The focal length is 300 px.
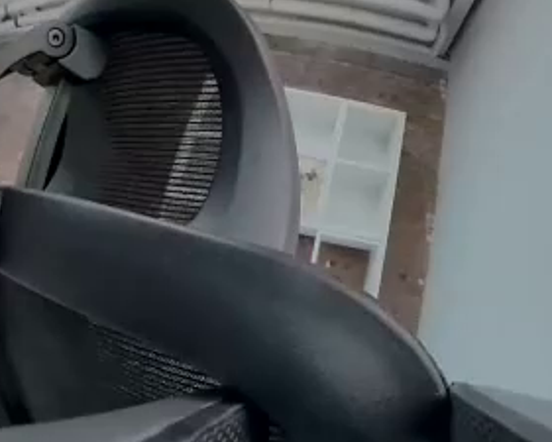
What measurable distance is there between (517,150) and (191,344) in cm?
110.7

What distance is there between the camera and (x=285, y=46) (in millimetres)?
1829

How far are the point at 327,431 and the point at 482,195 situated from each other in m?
1.20

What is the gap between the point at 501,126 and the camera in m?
0.90

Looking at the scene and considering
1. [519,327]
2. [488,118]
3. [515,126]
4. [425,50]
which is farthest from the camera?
[425,50]

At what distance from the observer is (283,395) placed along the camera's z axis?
0.09 m

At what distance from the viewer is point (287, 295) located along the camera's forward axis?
0.09m

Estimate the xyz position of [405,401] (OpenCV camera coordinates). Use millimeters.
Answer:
(41, 61, 82)

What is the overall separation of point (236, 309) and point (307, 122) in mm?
1600

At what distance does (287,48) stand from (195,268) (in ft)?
6.80

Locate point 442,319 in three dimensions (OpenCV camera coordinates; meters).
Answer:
(0.708, 0.428, 1.099)

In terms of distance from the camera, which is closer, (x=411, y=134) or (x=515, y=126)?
(x=515, y=126)

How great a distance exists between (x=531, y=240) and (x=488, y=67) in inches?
36.45

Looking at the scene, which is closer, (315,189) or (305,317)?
(305,317)

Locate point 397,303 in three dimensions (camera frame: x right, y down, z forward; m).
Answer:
(0.621, 0.432, 1.410)

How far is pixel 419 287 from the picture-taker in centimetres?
140.7

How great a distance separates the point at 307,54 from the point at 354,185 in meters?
0.98

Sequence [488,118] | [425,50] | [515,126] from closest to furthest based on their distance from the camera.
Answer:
1. [515,126]
2. [488,118]
3. [425,50]

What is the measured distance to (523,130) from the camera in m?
0.75

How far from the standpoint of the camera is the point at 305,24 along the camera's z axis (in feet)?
5.48

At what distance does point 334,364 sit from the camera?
8.6 centimetres

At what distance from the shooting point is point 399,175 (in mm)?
1548
